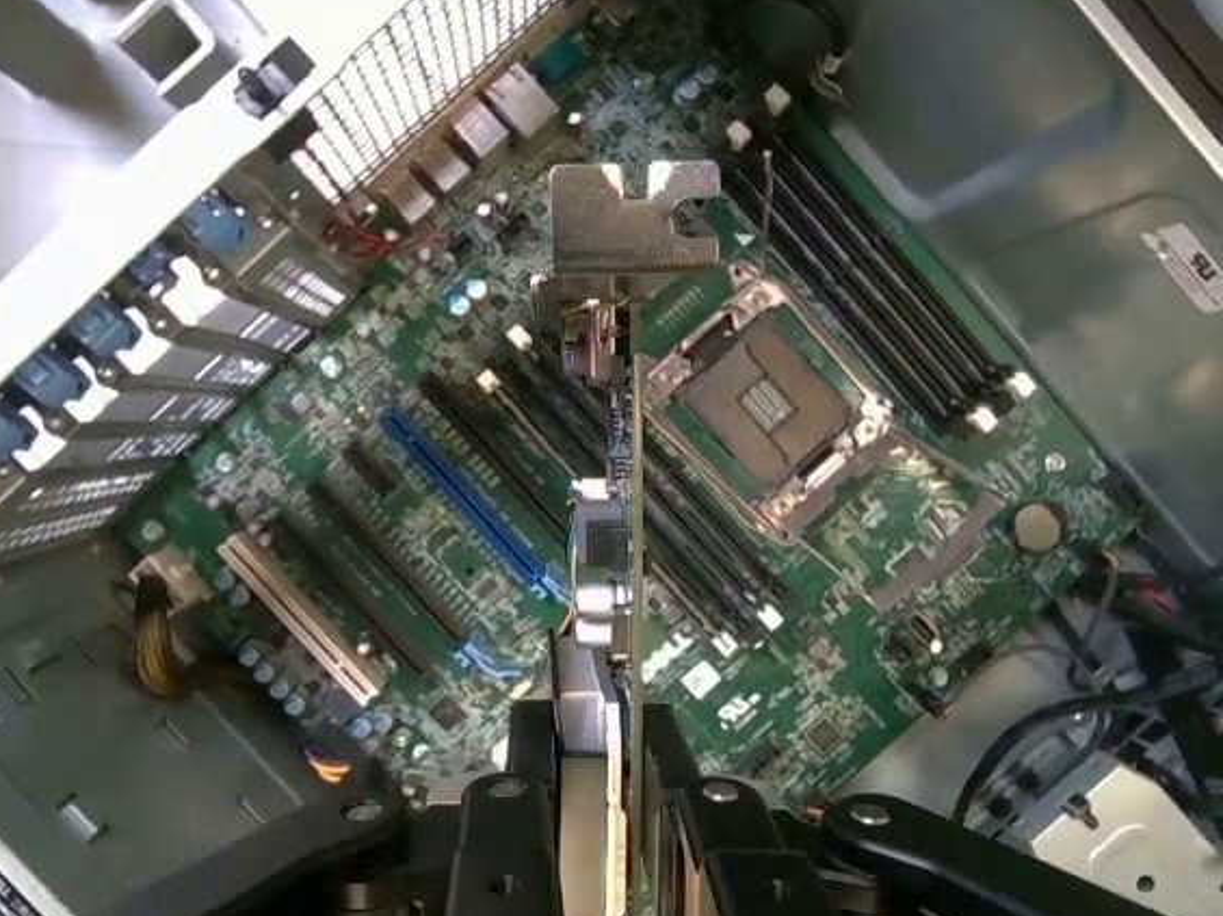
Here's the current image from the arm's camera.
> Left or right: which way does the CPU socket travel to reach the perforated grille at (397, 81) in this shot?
left
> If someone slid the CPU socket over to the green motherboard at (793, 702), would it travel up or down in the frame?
down
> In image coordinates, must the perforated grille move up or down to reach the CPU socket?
down
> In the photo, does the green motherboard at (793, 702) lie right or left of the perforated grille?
right
